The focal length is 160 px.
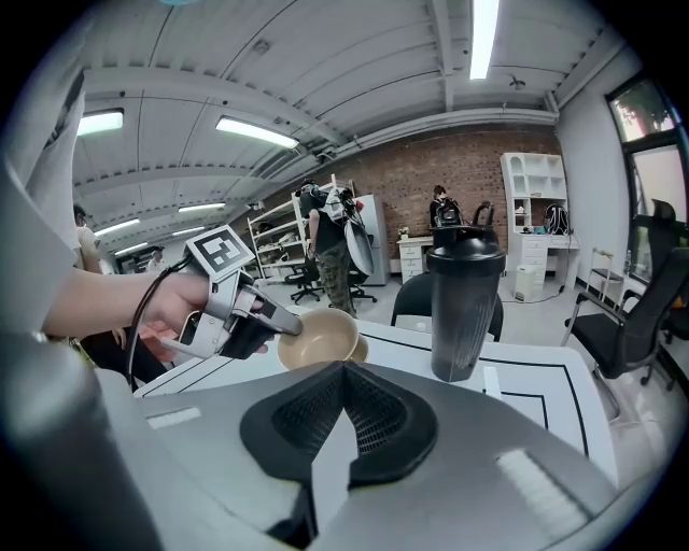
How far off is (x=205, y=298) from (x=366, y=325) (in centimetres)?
34.3

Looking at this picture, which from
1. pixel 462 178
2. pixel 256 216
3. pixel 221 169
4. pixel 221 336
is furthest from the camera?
pixel 256 216

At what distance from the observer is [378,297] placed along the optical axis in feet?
7.853

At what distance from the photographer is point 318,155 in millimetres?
2583

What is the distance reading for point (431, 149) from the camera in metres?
2.072

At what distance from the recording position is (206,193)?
3.179 metres

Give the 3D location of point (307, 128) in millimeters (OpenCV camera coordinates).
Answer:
(-530, -2215, 1860)

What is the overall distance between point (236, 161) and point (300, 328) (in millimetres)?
3818

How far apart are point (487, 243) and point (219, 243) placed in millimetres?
308

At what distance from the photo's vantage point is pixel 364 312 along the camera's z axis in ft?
6.756

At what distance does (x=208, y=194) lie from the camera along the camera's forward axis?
329.4 centimetres

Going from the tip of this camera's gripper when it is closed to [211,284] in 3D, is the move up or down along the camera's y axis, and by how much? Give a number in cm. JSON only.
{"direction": "up", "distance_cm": 4.7}

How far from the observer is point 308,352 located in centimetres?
24.0

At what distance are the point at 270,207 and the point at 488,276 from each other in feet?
17.138

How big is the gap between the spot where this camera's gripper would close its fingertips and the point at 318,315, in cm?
15.3

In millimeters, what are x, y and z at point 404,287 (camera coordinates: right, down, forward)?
(274, 39, 709)

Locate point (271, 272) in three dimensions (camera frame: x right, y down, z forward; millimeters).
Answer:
(-2180, -194, 4728)

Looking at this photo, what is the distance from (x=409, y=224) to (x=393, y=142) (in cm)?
151.9

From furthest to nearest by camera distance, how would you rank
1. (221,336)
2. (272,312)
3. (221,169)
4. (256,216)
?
1. (256,216)
2. (221,169)
3. (272,312)
4. (221,336)

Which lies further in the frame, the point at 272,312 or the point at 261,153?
the point at 261,153

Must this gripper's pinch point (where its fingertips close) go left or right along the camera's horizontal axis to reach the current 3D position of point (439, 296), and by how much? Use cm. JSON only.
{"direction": "right", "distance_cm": 12.2}

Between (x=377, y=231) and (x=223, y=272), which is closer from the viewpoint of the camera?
(x=223, y=272)

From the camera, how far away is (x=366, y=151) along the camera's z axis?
2.597m

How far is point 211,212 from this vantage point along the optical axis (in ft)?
14.617

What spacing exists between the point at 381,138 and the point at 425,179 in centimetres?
99.6

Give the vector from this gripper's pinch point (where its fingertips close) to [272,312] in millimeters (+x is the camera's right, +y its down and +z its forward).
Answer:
(-87, -9, 98)

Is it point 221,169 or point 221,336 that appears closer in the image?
point 221,336
